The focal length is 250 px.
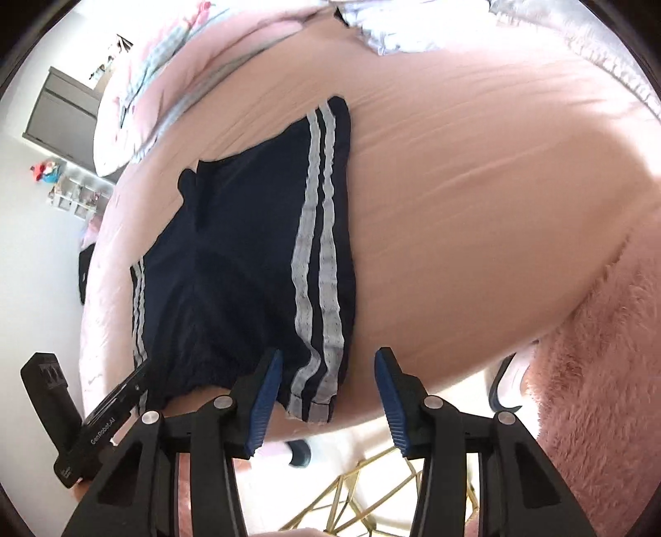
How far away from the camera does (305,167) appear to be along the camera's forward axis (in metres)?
0.185

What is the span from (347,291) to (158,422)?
114 millimetres

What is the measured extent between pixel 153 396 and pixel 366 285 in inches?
9.56

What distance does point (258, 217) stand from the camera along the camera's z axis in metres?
0.197

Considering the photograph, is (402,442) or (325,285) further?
(325,285)

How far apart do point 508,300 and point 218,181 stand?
0.927ft

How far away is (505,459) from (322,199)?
0.555 feet

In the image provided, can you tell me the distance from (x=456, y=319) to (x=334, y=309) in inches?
2.62

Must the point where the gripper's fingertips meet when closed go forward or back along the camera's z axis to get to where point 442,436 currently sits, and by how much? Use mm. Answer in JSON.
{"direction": "back", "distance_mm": 70}

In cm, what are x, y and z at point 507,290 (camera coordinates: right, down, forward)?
(9.0, 0.2, 10.7)

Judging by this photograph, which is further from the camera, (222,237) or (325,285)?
(222,237)

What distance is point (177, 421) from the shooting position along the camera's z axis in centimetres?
6.7

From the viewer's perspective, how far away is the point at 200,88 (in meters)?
0.484

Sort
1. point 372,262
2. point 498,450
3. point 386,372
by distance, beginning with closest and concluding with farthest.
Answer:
point 498,450 < point 386,372 < point 372,262

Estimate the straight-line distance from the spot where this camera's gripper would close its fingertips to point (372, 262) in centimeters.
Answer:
5.8

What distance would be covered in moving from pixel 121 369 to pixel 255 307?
0.367 m

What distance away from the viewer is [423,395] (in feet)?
0.262

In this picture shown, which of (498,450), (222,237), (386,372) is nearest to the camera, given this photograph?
(498,450)

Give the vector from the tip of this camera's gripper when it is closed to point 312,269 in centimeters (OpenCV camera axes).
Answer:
(-1.2, -4.7, 2.5)

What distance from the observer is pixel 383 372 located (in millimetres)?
97

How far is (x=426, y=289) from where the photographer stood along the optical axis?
5.03 inches

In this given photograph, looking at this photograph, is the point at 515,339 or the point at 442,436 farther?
the point at 515,339

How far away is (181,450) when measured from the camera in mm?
61

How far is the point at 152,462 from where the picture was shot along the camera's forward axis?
44mm

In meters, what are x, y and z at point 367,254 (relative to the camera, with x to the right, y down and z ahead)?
(0.022, -0.019, 0.148)

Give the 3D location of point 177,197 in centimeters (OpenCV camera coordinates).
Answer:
(-23.5, -13.5, 32.3)

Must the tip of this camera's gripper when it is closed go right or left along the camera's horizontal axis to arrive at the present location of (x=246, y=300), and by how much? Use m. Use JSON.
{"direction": "left", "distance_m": 0.063}
